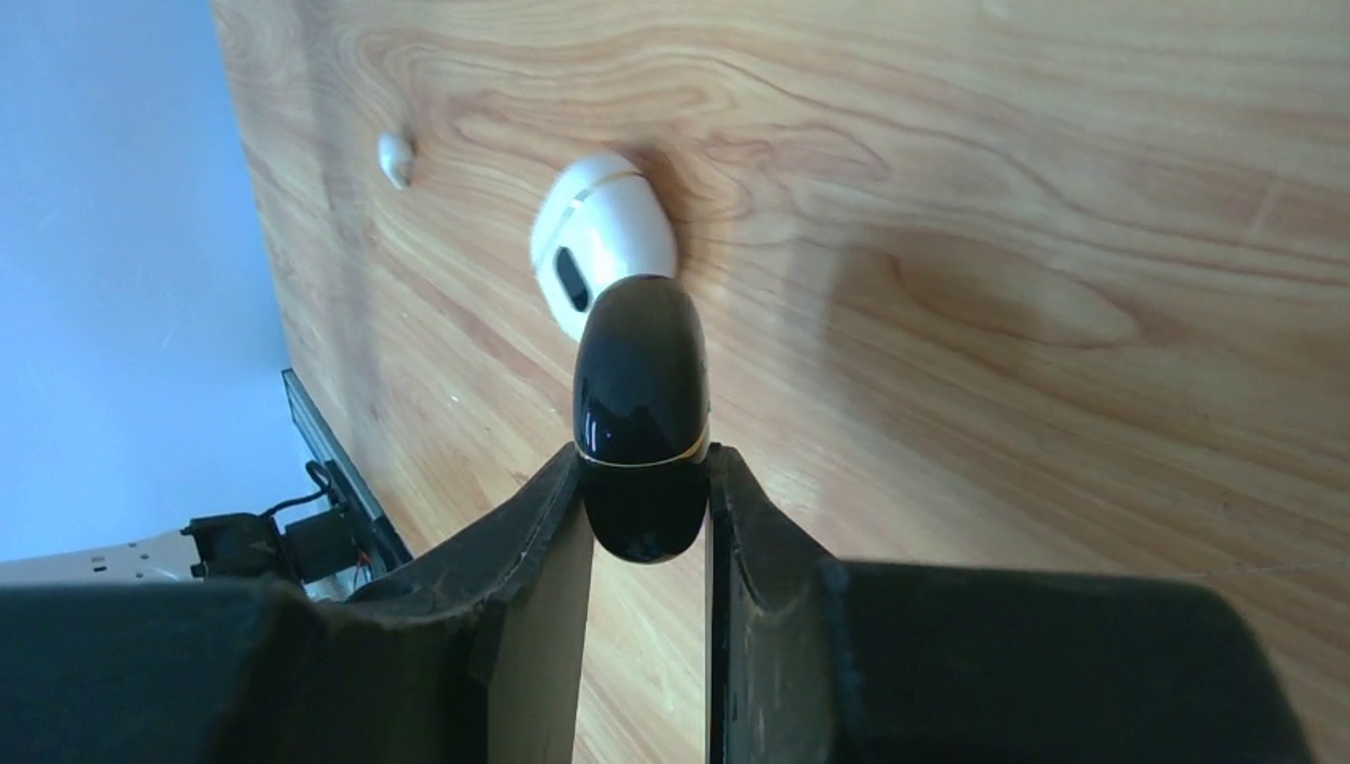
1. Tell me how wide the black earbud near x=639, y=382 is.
My estimate is 2.3 cm.
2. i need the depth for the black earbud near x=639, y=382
Around 11.5 cm.
